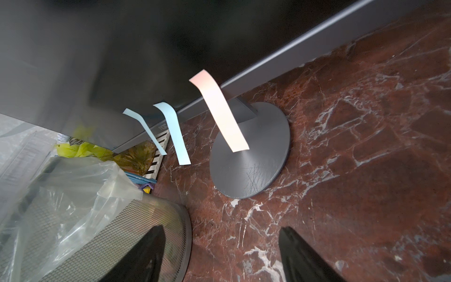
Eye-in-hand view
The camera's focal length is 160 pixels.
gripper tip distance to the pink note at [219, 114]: 8.6cm
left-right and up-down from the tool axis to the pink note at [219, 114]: left 0.2cm, up 4.6cm
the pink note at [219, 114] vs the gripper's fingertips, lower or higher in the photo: higher
